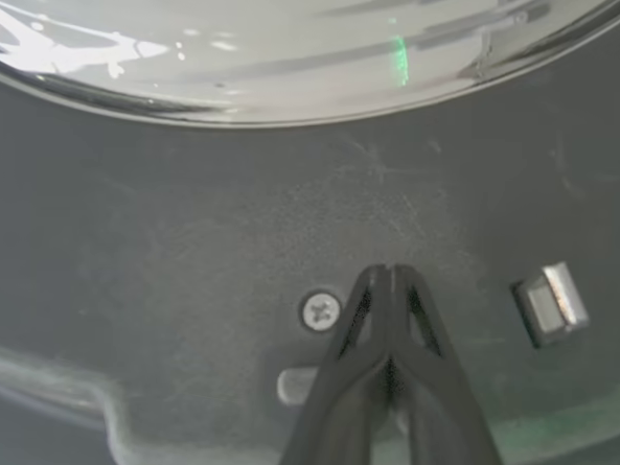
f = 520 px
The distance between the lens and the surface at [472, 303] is 0.12 metres.
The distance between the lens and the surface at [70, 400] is 0.12 metres.
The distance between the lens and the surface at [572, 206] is 0.13 metres.
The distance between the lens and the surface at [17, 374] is 0.13 metres.
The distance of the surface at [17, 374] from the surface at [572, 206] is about 0.14 metres.
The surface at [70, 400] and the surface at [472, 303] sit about 0.10 metres from each other.
